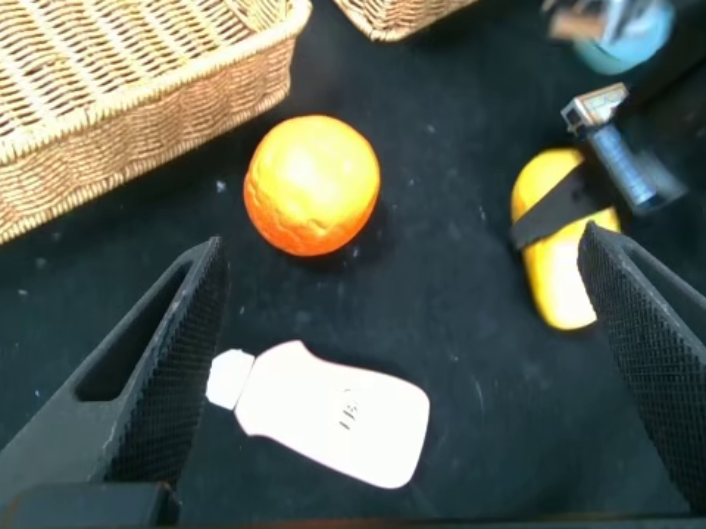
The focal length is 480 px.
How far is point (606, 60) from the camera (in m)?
0.414
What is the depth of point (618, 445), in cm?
30.4
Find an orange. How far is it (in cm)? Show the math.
Pixel: (312, 177)
Edges: (284, 250), (339, 122)
Size in pixels = √((339 - 284)² + (250 - 122)²) = 139 px
True size ≈ 7.3 cm
Distance = focal length · true size / size in pixels = 480 · 7.3 / 139 = 25.2 cm
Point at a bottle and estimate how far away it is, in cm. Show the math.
Pixel: (341, 412)
Edges: (299, 452), (333, 363)
Size in pixels = √((333 - 299)² + (452 - 363)²) = 95 px
True size ≈ 4.5 cm
Distance = focal length · true size / size in pixels = 480 · 4.5 / 95 = 22.7 cm
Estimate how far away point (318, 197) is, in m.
0.232
